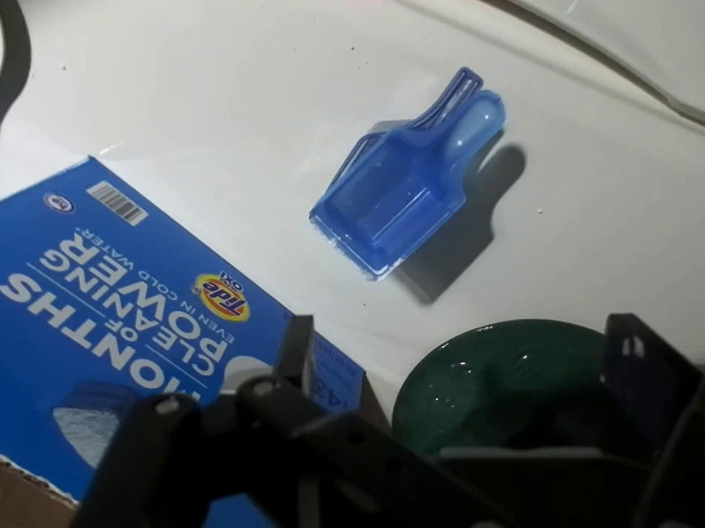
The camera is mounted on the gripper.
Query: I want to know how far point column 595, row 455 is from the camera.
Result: Roughly 9.7 cm.
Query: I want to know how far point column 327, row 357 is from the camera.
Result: Roughly 46.0 cm.
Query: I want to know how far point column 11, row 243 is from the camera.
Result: Roughly 31.1 cm.
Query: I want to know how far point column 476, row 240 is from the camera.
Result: Roughly 42.2 cm.
